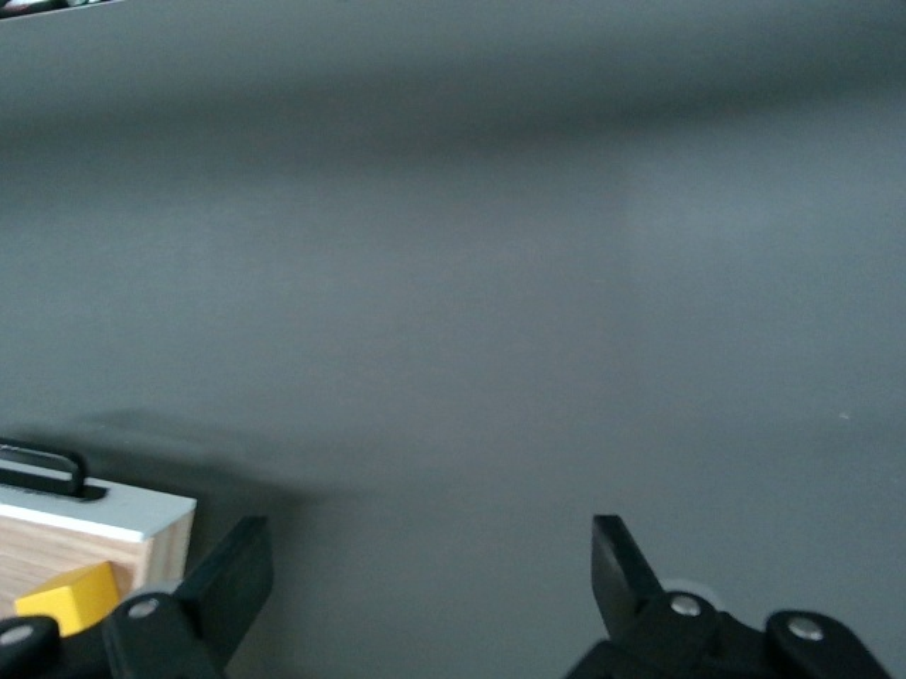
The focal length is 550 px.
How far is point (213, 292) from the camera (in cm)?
56.9
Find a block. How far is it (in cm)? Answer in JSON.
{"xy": [77, 597], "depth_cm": 45.9}
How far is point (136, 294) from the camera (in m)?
0.573
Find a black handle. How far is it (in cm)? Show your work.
Position in the image: (14, 451)
Opposite edges: (37, 491), (46, 447)
Size in pixels = √((46 - 37)² + (491 - 447)²) = 45 px
True size ≈ 3.8 cm
Depth = focal length · true size / size in pixels = 550 · 3.8 / 45 = 46.4 cm
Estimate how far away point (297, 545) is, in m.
0.603
